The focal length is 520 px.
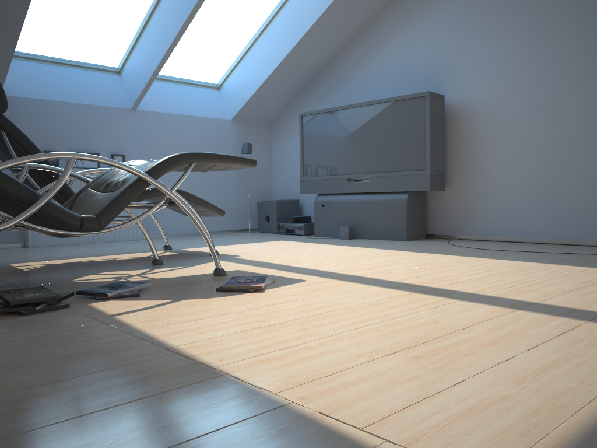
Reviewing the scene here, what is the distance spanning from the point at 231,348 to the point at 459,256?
2629 millimetres

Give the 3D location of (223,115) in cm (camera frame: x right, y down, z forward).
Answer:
(-99, -143, 682)

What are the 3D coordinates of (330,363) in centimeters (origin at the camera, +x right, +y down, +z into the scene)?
(8, 37, 135)

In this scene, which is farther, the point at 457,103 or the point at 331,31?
the point at 331,31

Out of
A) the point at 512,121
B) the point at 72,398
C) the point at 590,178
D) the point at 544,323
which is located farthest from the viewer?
the point at 512,121

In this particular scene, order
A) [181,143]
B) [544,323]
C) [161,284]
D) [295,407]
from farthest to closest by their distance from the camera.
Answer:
1. [181,143]
2. [161,284]
3. [544,323]
4. [295,407]

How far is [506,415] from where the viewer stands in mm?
1019

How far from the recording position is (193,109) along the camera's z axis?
653 cm

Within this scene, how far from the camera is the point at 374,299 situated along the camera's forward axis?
7.23 ft

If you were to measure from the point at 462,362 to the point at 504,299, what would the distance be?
921 millimetres

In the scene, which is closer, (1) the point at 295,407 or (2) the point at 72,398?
(1) the point at 295,407

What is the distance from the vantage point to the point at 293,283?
2.66 meters

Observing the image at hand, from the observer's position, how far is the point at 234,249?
4542 millimetres

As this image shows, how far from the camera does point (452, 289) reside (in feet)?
7.91

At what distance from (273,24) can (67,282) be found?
4360 mm

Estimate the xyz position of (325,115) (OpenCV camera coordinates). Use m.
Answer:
(0.31, -1.22, 5.82)

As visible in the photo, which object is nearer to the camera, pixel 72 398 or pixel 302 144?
pixel 72 398

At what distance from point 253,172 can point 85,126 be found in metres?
2.31

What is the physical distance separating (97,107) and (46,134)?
0.64 metres

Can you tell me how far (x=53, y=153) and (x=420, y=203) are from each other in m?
3.78

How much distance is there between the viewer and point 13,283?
284 cm

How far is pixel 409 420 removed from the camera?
100 cm

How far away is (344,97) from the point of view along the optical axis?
6.27m
